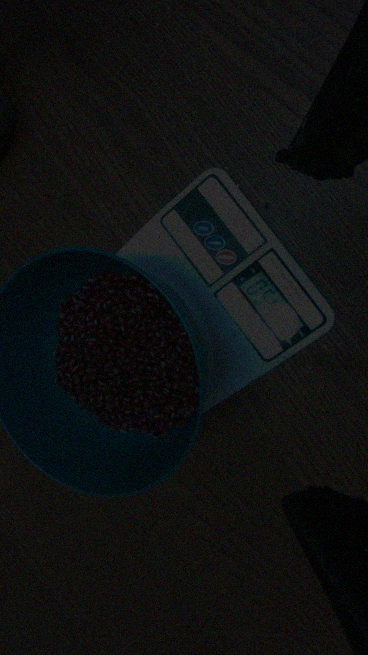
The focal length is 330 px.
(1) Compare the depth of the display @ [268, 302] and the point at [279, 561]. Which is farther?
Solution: The point at [279, 561].
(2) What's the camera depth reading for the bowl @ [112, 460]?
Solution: 0.253 metres.
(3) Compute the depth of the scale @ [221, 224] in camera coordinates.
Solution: 0.254 metres.
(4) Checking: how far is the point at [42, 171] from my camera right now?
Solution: 0.320 metres.
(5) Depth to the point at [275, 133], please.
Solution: 0.247 metres.
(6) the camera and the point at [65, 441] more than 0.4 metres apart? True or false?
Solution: False.
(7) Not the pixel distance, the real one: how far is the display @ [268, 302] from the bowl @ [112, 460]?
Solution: 0.168 metres.
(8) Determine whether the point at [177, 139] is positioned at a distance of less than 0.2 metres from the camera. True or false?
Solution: False.
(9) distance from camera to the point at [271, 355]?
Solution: 0.254 metres.
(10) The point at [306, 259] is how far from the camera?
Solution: 0.253 metres.
